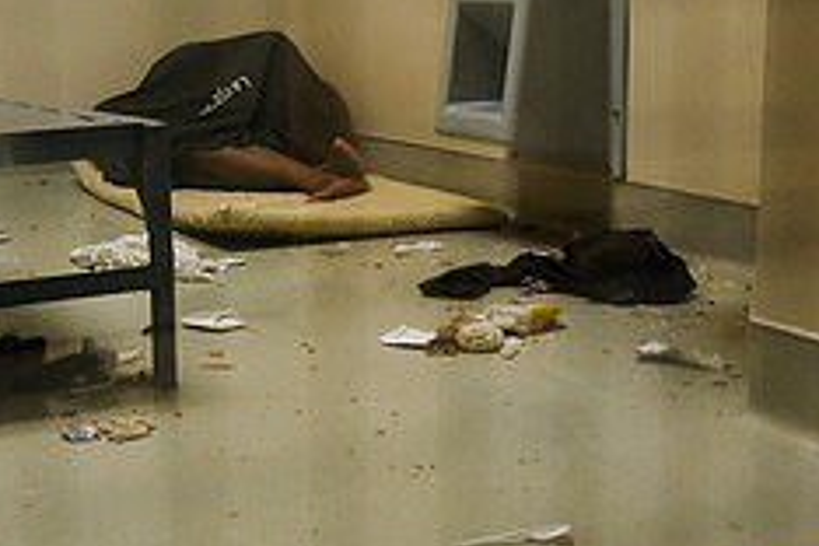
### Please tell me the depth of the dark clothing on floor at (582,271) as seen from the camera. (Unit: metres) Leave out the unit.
3.562

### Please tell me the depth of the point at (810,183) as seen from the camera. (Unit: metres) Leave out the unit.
2.612

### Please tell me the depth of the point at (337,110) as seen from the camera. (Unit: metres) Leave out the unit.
5.076

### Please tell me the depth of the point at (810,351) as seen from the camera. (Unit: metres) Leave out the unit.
2.655

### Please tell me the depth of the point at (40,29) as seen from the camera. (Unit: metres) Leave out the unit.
5.096

